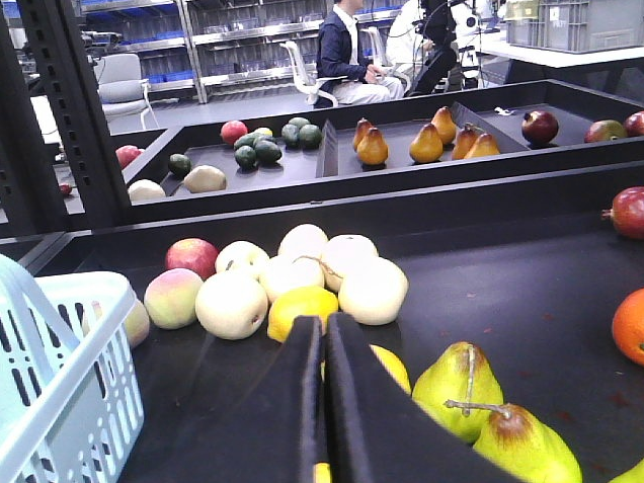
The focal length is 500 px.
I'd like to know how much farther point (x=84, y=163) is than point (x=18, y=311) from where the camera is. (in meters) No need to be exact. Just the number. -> 0.49
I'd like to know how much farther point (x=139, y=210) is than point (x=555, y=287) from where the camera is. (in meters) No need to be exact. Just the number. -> 0.26
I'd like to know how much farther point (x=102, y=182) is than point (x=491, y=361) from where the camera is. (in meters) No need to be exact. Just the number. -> 0.30
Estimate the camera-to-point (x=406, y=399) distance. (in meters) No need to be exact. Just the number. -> 0.08
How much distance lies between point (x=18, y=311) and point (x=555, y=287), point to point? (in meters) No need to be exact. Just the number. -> 0.58
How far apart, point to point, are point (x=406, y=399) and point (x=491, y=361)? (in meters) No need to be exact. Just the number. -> 0.48
